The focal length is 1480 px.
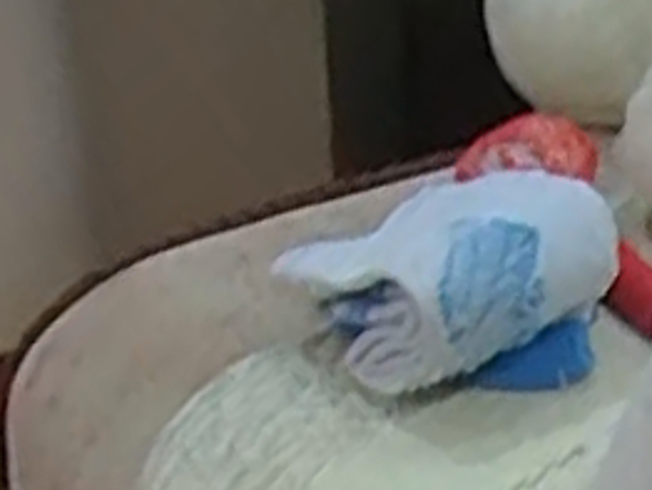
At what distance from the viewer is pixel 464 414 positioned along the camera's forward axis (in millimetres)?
556

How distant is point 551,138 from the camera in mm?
663

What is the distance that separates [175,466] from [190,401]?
0.095ft

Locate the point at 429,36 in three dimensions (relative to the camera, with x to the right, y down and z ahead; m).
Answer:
(0.067, -0.136, 0.965)

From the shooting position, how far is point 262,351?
604 mm

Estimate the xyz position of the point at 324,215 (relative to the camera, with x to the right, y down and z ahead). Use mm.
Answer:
(0, -14, 708)

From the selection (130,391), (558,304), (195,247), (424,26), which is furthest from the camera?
(424,26)

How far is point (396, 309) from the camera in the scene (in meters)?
0.55

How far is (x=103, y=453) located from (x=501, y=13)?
1.024 feet

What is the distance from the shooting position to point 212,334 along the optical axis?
623mm

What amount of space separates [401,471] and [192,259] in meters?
0.19

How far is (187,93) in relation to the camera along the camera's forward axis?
1277 millimetres

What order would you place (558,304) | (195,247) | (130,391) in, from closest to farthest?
(558,304) < (130,391) < (195,247)

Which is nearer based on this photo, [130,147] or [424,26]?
[424,26]

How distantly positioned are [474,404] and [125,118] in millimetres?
754

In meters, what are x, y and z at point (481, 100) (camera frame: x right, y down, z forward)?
(0.107, -0.099, 1.019)

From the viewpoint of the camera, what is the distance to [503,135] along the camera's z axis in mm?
672

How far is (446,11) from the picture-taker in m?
0.97

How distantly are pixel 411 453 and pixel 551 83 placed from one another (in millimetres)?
252

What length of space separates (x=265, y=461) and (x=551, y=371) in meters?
0.12

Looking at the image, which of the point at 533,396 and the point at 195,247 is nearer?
the point at 533,396

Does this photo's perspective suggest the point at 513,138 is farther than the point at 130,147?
No

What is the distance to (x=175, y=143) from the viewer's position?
52.91 inches
